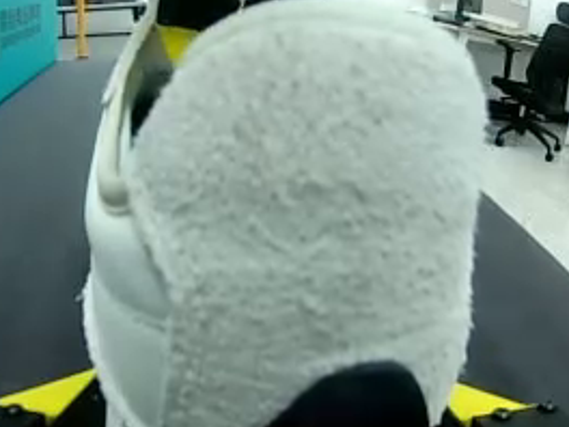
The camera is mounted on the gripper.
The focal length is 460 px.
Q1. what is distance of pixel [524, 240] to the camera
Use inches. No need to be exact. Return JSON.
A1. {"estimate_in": 10}

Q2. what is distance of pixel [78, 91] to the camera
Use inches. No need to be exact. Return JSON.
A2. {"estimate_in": 18}

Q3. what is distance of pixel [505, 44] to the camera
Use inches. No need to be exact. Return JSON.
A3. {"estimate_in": 111}

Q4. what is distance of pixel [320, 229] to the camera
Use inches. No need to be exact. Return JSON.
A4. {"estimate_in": 2}

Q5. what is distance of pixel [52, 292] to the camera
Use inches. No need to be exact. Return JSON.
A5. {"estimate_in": 7}

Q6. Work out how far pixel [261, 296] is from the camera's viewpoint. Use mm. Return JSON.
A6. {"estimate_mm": 60}

